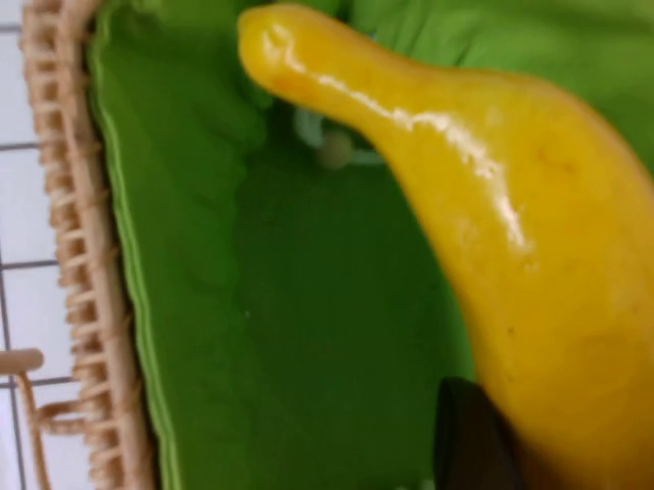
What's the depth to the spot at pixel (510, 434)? It's roughly 0.109m from the lens.
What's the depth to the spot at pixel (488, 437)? It's roughly 0.092m from the lens.
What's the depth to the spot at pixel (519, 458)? It's roughly 0.110m from the lens.
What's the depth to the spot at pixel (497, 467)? It's roughly 0.085m from the lens.
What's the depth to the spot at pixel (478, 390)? It's roughly 0.108m from the lens.
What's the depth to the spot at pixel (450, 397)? It's roughly 0.107m from the lens.
